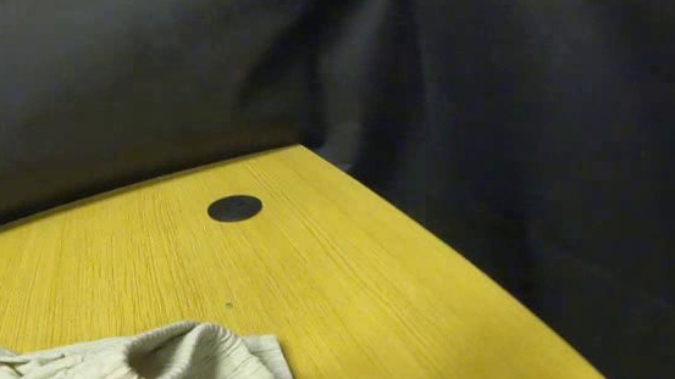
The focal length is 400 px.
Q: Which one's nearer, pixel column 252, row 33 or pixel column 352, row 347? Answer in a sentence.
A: Looking at pixel column 252, row 33 and pixel column 352, row 347, what sits nearer the lens is pixel column 352, row 347.
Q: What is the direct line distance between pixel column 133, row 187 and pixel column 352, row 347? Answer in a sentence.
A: Between pixel column 133, row 187 and pixel column 352, row 347, the distance is 382 millimeters.
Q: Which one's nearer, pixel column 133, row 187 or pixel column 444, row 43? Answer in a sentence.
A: Weighing pixel column 133, row 187 against pixel column 444, row 43 for camera distance, the nearer is pixel column 133, row 187.
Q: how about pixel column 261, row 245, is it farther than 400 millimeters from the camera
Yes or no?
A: No
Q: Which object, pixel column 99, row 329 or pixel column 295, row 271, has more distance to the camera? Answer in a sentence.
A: Comparing how far pixel column 99, row 329 and pixel column 295, row 271 are from the camera, the farther is pixel column 295, row 271.
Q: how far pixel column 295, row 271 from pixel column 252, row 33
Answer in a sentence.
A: Going straight from pixel column 295, row 271 to pixel column 252, row 33 covers 349 millimeters.
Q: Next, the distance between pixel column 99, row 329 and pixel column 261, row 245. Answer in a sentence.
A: The estimated distance from pixel column 261, row 245 to pixel column 99, row 329 is 160 millimeters.
